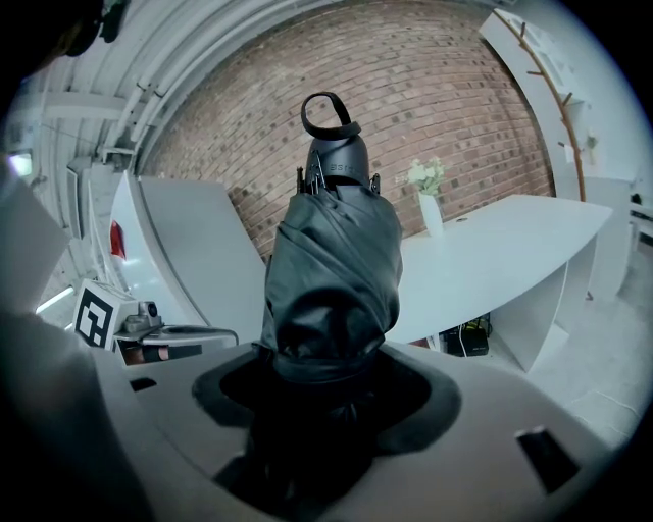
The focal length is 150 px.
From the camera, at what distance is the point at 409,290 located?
388 mm

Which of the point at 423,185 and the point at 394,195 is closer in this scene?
the point at 423,185

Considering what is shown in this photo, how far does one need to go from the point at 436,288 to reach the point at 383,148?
0.675 meters

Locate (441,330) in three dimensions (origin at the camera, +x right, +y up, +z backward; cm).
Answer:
(21.1, -12.7, -23.3)

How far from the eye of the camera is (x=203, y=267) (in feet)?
1.608

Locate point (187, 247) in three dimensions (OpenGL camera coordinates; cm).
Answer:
(-50.5, 5.4, -44.8)

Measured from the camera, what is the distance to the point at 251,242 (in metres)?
0.829

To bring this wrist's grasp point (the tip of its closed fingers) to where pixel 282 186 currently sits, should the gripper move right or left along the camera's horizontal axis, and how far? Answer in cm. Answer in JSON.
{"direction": "left", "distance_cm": 23.0}

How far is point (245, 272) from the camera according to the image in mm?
697

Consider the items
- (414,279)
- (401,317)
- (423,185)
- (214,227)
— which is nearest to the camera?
(401,317)

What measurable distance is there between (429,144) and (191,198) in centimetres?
113.2

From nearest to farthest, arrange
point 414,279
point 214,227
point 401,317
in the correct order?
point 401,317 → point 414,279 → point 214,227

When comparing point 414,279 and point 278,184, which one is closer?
point 414,279

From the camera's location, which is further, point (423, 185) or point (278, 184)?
point (278, 184)

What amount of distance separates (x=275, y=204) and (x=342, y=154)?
0.805 metres

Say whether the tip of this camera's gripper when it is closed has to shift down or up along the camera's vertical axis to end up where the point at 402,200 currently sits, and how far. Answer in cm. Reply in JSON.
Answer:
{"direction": "up", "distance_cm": 35.9}

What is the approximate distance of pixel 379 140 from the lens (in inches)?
24.05

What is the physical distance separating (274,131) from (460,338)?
1.590 metres

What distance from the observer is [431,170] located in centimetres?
46.0

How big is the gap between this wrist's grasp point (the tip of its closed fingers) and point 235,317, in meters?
0.586

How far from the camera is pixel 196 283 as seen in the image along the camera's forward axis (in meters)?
0.439

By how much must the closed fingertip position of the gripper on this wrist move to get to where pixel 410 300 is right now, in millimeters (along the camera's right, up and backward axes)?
(216, -42, -246)

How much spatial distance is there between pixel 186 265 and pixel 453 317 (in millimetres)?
755

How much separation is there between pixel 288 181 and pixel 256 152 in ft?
0.876

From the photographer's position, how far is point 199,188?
0.572 metres

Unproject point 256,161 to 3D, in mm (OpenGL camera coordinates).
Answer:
(-389, 558, -728)

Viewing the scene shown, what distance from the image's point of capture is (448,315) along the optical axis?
0.826 ft
